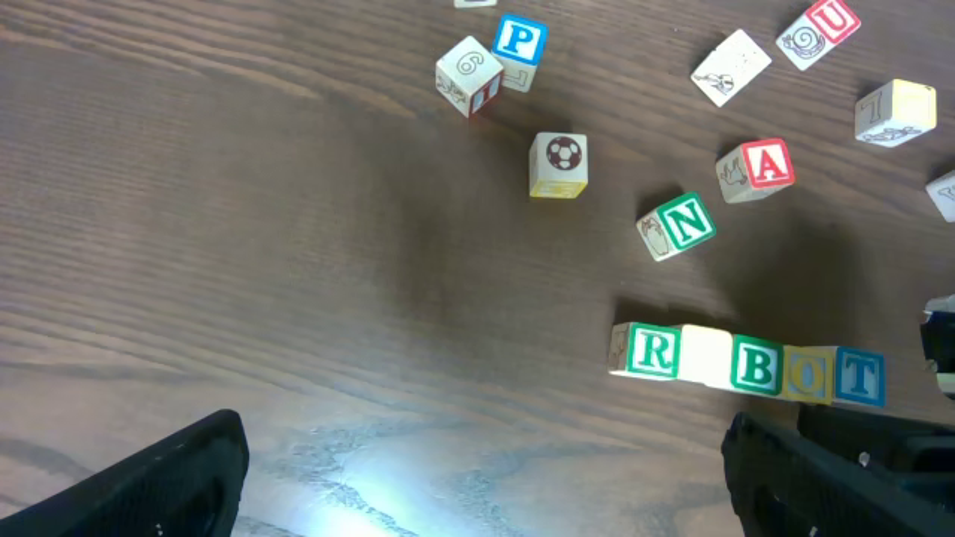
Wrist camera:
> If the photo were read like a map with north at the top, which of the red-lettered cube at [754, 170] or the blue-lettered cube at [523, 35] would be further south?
the red-lettered cube
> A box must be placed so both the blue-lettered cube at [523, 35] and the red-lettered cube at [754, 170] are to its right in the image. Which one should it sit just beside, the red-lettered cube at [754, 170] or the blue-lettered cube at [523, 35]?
the blue-lettered cube
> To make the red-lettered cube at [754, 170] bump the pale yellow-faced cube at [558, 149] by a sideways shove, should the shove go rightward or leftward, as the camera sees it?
leftward
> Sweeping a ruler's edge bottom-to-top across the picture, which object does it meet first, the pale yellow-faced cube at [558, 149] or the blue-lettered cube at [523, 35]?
the pale yellow-faced cube
